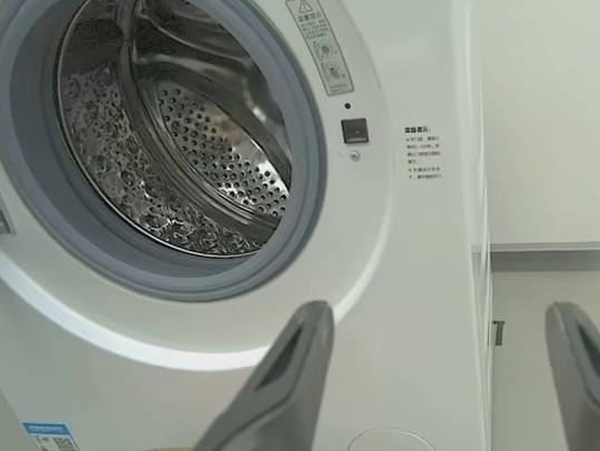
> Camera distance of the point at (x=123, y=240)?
68.2 cm
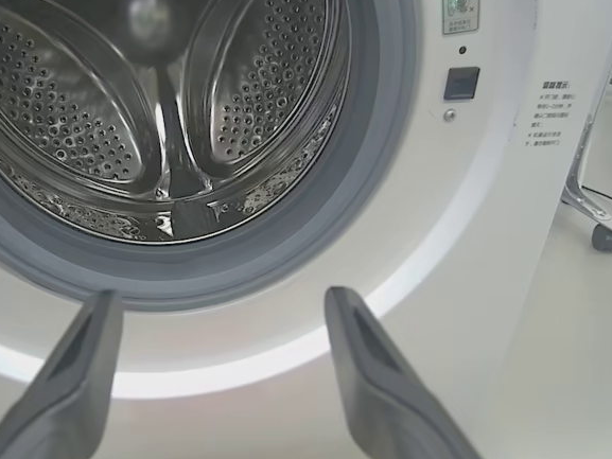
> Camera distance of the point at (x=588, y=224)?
137.5 cm
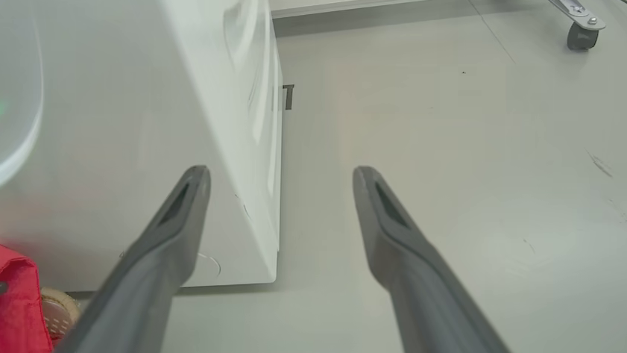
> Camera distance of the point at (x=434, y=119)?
67.5 cm
